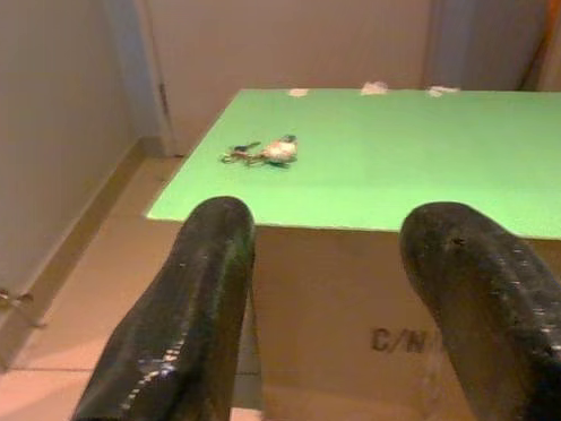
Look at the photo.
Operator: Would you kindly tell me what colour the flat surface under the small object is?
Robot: The flat surface is bright green.
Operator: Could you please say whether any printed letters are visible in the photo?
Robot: Yes, they are
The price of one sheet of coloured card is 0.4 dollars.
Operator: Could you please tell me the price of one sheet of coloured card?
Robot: 0.4 dollars
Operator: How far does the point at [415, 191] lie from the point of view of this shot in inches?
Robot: The camera is 20.8 inches from the point at [415, 191].
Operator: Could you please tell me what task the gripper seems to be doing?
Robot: Reaching for a small object
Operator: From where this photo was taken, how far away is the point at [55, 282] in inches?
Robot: About 44.0 inches from the camera.
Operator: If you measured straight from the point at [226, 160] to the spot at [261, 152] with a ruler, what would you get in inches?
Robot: I get 2.0 inches.
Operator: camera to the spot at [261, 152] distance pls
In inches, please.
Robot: It's roughly 24.0 inches from the lens.
